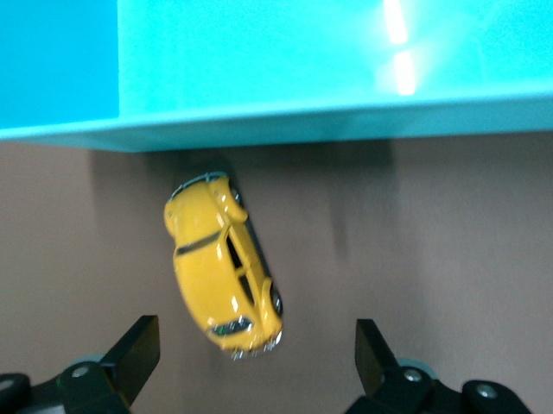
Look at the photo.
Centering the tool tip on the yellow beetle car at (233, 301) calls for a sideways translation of 1.5 centimetres left.
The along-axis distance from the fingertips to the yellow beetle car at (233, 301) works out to 2.2 centimetres.
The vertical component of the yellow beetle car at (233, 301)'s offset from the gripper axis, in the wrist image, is 1.0 centimetres up.
